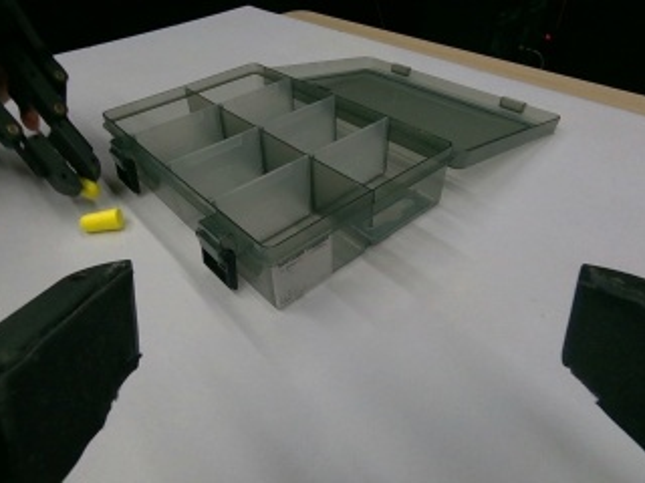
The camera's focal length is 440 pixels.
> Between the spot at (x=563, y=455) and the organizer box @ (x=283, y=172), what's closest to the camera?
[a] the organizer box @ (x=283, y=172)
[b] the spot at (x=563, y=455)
b
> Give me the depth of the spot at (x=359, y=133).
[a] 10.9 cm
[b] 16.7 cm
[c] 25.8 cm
c
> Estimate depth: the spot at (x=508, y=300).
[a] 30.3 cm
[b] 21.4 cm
b
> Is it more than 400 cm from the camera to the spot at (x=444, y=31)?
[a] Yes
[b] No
b
